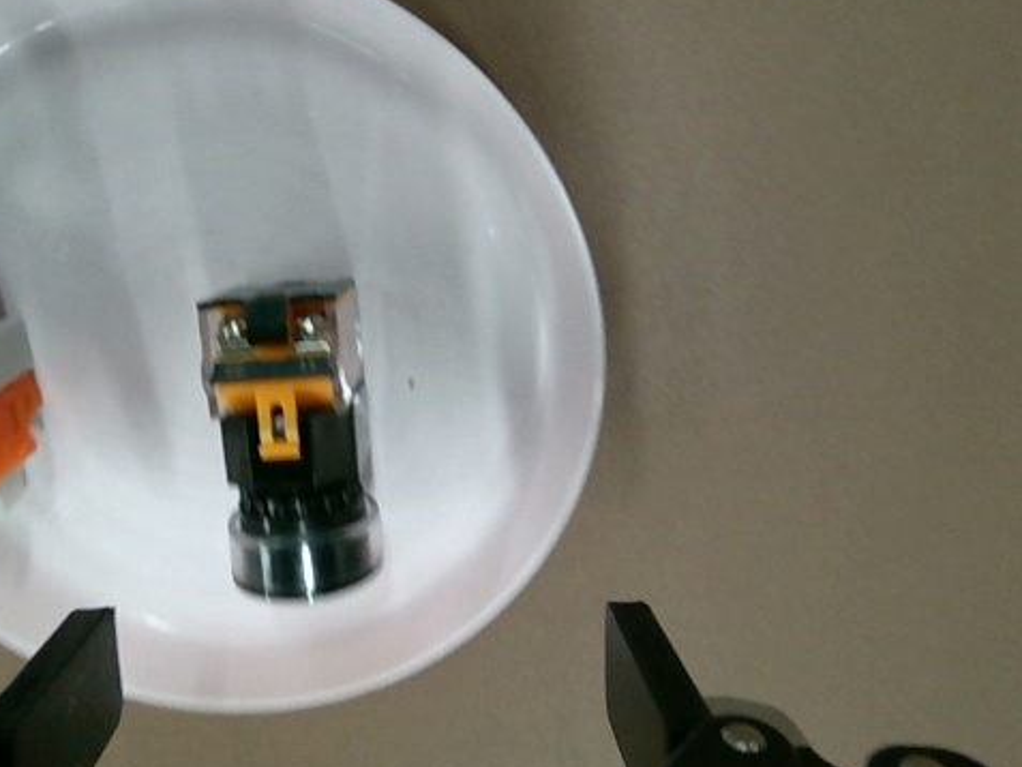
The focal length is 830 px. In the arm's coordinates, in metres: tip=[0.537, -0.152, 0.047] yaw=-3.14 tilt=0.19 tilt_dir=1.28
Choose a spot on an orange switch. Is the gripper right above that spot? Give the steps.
Orange switch: at (290, 438)
Where the gripper would land: (371, 560)
Error right in the picture ≈ -0.016 m
Error up in the picture ≈ 0.031 m
Picture right, in the arm's axes = (cos(yaw), sin(yaw)) = (cos(-3.14), sin(-3.14)) = (-1.000, -0.002)
Picture up, in the arm's axes = (-sin(yaw), cos(yaw)) = (0.002, -1.000)
Move = error right × picture right + error up × picture up = -0.016 × (-1.000, -0.002) + 0.031 × (0.002, -1.000) = (0.016, -0.031) m
Goal = tip + move = (0.537, -0.152) + (0.016, -0.031) = (0.553, -0.183) m
Distance to move = √(0.016² + (-0.031)²) = 0.035 m
Lined up (within 0.02 m)? 0.035 ≥ 0.02, so no
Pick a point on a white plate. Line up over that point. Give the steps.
White plate: at (455, 187)
Where the gripper would land: (371, 560)
Error right in the picture ≈ 0.018 m
Error up in the picture ≈ 0.078 m
Picture right, in the arm's axes = (cos(yaw), sin(yaw)) = (cos(-3.14), sin(-3.14)) = (-1.000, -0.002)
Picture up, in the arm's axes = (-sin(yaw), cos(yaw)) = (0.002, -1.000)
Move = error right × picture right + error up × picture up = 0.018 × (-1.000, -0.002) + 0.078 × (0.002, -1.000) = (-0.018, -0.078) m
Goal = tip + move = (0.537, -0.152) + (-0.018, -0.078) = (0.519, -0.230) m
Distance to move = √((-0.018)² + (-0.078)²) = 0.080 m
Lined up to begin with (within 0.02 m)? 0.080 ≥ 0.02, so no
